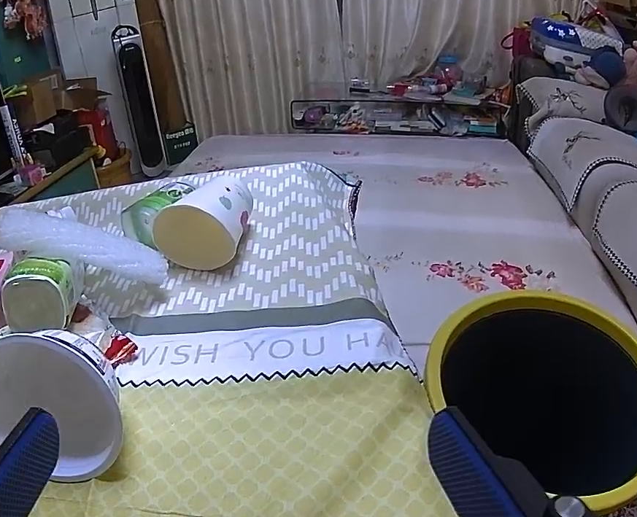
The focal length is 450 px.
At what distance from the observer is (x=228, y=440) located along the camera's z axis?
23.3cm

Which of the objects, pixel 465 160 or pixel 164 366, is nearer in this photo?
pixel 164 366

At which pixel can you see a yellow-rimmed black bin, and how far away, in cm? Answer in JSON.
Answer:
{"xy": [550, 395], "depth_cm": 42.0}

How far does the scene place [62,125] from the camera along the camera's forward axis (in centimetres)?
188.8

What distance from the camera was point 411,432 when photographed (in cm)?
23.6

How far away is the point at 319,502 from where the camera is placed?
20.0 cm

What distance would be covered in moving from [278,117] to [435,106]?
1051 millimetres

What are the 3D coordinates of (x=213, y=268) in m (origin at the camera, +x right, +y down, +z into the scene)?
(-0.089, 0.008, 0.374)

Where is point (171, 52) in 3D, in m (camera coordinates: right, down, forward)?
(-0.920, -1.383, 2.635)

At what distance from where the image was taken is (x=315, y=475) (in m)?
0.21

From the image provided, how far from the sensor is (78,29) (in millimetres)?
2049

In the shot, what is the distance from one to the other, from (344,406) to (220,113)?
2915 mm

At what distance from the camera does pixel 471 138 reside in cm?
230.2

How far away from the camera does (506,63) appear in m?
2.43

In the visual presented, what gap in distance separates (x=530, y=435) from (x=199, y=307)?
1.248 ft

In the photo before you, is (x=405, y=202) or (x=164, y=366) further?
(x=405, y=202)

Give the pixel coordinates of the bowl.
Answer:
(50, 402)

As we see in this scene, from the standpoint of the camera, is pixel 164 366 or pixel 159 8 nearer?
pixel 164 366

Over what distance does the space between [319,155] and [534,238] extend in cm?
112.9
